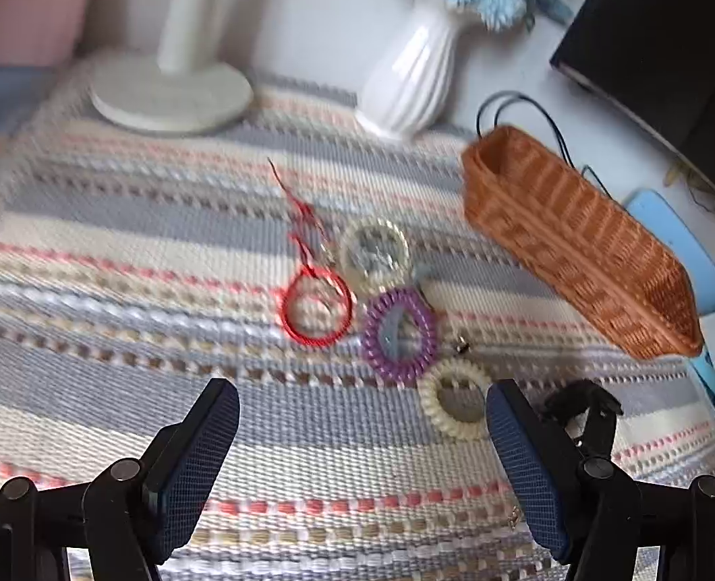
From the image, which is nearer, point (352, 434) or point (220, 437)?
point (220, 437)

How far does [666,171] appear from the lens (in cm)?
63.7

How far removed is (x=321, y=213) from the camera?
1.021ft

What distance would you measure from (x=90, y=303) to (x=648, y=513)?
9.56 inches

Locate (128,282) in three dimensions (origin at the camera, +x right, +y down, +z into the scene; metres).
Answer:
(-0.129, -0.004, 0.210)

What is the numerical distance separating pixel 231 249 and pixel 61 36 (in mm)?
343

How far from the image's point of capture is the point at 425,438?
0.220m

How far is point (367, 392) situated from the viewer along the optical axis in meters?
0.227

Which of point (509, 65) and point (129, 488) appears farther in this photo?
point (509, 65)

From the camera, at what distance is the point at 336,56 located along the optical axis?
0.442 meters

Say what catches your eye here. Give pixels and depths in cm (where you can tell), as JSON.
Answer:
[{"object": "black monitor", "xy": [711, 13]}, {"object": "red cord bracelet", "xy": [316, 300]}, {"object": "empty wicker basket", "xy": [577, 237]}, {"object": "black watch", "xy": [583, 406], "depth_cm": 21.9}, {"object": "cream coil band", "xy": [454, 399]}, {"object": "clear beaded bracelet", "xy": [374, 251]}]

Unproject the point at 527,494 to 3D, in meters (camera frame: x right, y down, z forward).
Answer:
(0.037, 0.046, 0.079)

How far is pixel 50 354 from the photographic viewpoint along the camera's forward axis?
165 mm

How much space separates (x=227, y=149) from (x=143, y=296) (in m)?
0.163

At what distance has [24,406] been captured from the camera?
143 millimetres

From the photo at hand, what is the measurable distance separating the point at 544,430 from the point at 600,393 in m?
0.165

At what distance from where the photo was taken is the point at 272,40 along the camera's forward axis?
1.366ft

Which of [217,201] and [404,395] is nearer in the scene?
[404,395]
